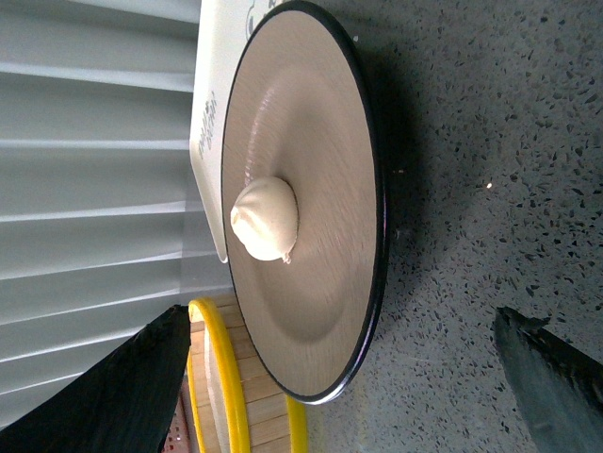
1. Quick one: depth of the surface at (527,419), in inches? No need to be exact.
3 inches
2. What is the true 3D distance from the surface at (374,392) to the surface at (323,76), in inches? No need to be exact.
7 inches
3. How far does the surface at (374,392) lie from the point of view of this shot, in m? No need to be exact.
0.23 meters
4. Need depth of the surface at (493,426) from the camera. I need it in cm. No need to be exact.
15 centimeters
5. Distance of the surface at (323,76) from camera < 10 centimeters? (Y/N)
N
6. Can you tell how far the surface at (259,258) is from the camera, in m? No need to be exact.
0.26 meters
